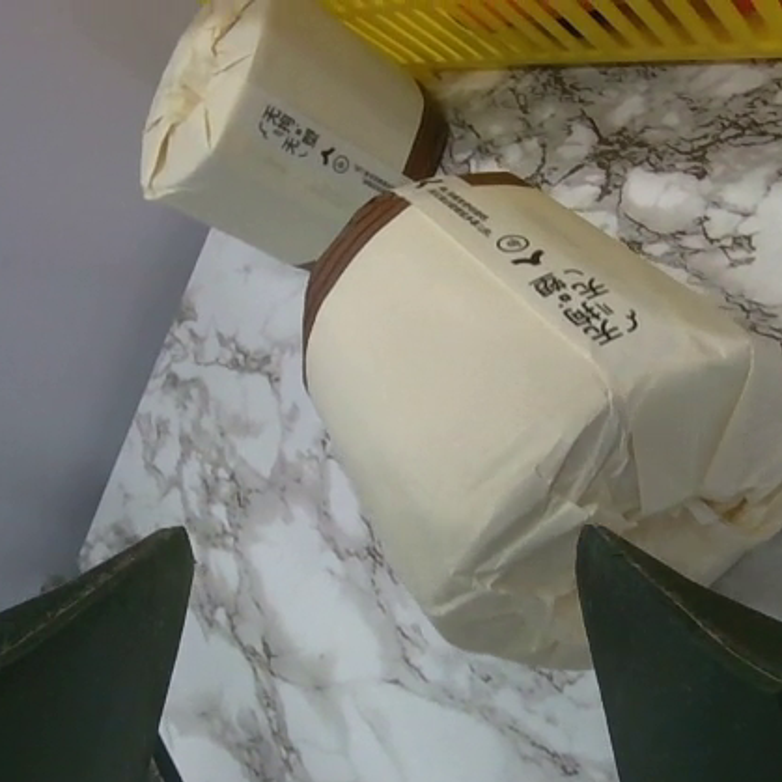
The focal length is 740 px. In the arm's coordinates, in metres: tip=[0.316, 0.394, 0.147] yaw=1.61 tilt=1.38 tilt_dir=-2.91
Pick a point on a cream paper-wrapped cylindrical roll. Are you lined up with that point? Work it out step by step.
Cream paper-wrapped cylindrical roll: pixel (519, 383)
Going straight down, the gripper lands at: (435, 564)
Offset right in the image ≈ 0.025 m
Offset up in the image ≈ 0.035 m
Image right, in the arm's axes = (cos(yaw), sin(yaw)) = (cos(1.61), sin(1.61)) = (-0.039, 0.999)
Image up, in the arm's axes = (-sin(yaw), cos(yaw)) = (-0.999, -0.039)
Move = offset right × image right + offset up × image up = 0.025 × (-0.039, 0.999) + 0.035 × (-0.999, -0.039) = (-0.036, 0.024) m
Target = tip + move = (0.316, 0.394) + (-0.036, 0.024) = (0.280, 0.418) m
Distance to move = √((-0.036)² + 0.024²) = 0.043 m
Lined up (within 0.02 m)? 0.043 ≥ 0.02, so no
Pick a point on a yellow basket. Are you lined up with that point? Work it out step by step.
Yellow basket: pixel (418, 32)
Going straight down, the gripper lands at: (435, 564)
Offset right in the image ≈ -0.048 m
Offset up in the image ≈ 0.272 m
Image right, in the arm's axes = (cos(yaw), sin(yaw)) = (cos(1.61), sin(1.61)) = (-0.039, 0.999)
Image up, in the arm's axes = (-sin(yaw), cos(yaw)) = (-0.999, -0.039)
Move = offset right × image right + offset up × image up = -0.048 × (-0.039, 0.999) + 0.272 × (-0.999, -0.039) = (-0.270, -0.059) m
Target = tip + move = (0.316, 0.394) + (-0.270, -0.059) = (0.046, 0.335) m
Distance to move = √((-0.270)² + (-0.059)²) = 0.276 m
Lined up (within 0.02 m)? 0.276 ≥ 0.02, so no
